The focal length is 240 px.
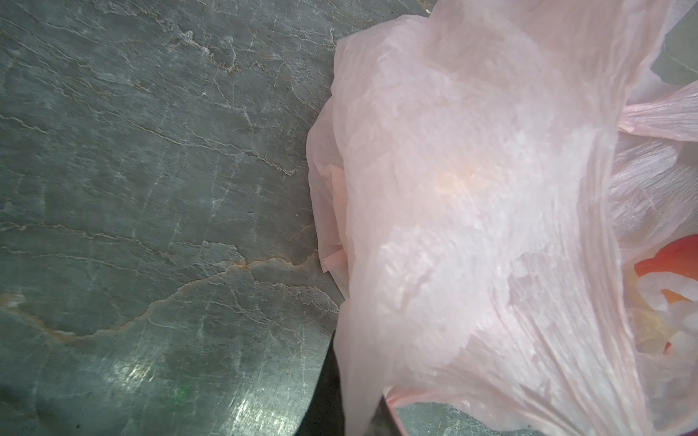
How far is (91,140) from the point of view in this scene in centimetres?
13.6

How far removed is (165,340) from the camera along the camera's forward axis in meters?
0.132

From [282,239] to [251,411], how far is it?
94 mm

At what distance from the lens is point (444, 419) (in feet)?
0.604

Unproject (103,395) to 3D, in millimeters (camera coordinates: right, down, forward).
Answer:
(-119, 86, 119)

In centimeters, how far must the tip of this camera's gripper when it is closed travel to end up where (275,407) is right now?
9.1

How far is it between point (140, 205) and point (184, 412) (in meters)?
0.109

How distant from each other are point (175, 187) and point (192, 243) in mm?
34

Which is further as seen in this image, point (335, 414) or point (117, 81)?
point (117, 81)

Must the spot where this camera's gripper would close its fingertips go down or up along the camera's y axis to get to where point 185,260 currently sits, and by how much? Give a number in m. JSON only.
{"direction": "up", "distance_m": 0.022}

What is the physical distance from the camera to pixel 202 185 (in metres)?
0.154

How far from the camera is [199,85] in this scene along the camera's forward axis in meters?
0.165

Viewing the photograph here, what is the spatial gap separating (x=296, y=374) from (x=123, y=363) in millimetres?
90

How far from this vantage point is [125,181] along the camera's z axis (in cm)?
13.9

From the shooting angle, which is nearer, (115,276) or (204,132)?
(115,276)

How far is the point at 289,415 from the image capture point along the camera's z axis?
14.8 centimetres

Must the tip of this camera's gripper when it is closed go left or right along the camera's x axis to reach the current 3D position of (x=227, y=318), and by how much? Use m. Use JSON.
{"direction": "left", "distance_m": 0.071}

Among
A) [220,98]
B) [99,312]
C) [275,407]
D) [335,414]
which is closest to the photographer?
[335,414]

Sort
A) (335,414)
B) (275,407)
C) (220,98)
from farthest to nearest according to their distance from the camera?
(220,98) → (275,407) → (335,414)

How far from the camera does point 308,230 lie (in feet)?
0.572

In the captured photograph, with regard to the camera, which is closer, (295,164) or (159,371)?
(159,371)

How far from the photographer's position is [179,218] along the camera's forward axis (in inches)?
5.73

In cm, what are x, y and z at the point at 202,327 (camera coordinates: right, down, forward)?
(-8.3, 6.4, 14.0)

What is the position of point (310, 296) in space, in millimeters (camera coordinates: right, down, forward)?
(-26, 56, 166)

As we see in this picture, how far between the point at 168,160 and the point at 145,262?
57 millimetres

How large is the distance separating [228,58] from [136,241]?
0.129 m

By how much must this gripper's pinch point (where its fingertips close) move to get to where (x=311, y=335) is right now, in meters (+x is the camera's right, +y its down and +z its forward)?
(-0.024, 0.028, 0.068)
